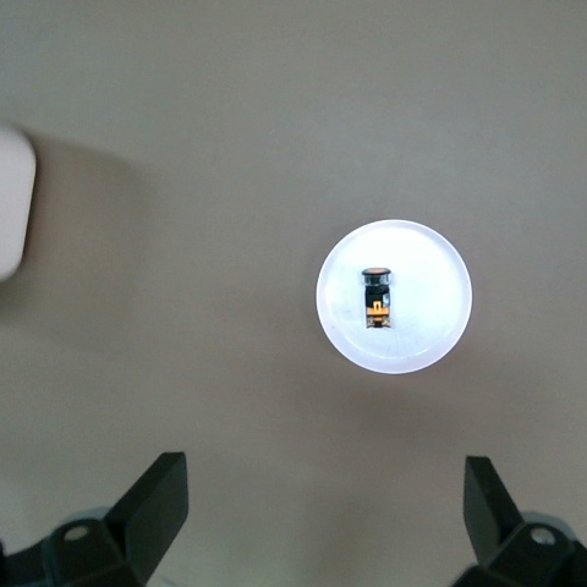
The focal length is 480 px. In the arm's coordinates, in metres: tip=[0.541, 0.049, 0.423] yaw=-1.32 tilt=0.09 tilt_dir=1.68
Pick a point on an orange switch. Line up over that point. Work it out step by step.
Orange switch: at (377, 297)
Going straight down, the gripper lands at: (378, 312)
Gap right in the image ≈ -0.001 m
Gap up in the image ≈ 0.017 m
Image right, in the arm's axes = (cos(yaw), sin(yaw)) = (cos(-1.32), sin(-1.32)) = (0.248, -0.969)
Image up, in the arm's axes = (-sin(yaw), cos(yaw)) = (0.969, 0.248)
Move = gap right × image right + gap up × image up = -0.001 × (0.248, -0.969) + 0.017 × (0.969, 0.248) = (0.016, 0.005) m
New position = tip + move = (0.541, 0.049) + (0.016, 0.005) = (0.557, 0.054) m
Distance to move = √(0.016² + 0.005²) = 0.017 m
Already lined up (within 0.02 m)? 0.017 < 0.02, so yes
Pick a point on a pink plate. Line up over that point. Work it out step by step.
Pink plate: at (431, 321)
Going straight down, the gripper lands at: (378, 312)
Gap right in the image ≈ 0.063 m
Gap up in the image ≈ -0.015 m
Image right, in the arm's axes = (cos(yaw), sin(yaw)) = (cos(-1.32), sin(-1.32)) = (0.248, -0.969)
Image up, in the arm's axes = (-sin(yaw), cos(yaw)) = (0.969, 0.248)
Move = gap right × image right + gap up × image up = 0.063 × (0.248, -0.969) + (-0.015) × (0.969, 0.248) = (0.001, -0.065) m
New position = tip + move = (0.541, 0.049) + (0.001, -0.065) = (0.542, -0.016) m
Distance to move = √(0.001² + (-0.065)²) = 0.065 m
Already lined up (within 0.02 m)? 0.065 ≥ 0.02, so no
